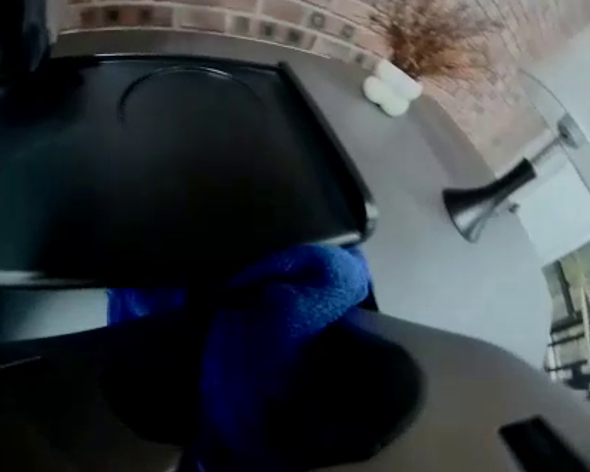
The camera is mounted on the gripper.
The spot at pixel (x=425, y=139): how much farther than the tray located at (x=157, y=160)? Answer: About 324 mm.
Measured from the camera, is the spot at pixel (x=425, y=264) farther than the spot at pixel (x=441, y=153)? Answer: no
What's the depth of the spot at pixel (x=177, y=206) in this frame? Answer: 73 mm.
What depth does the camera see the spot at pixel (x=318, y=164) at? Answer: Roughly 109 mm.
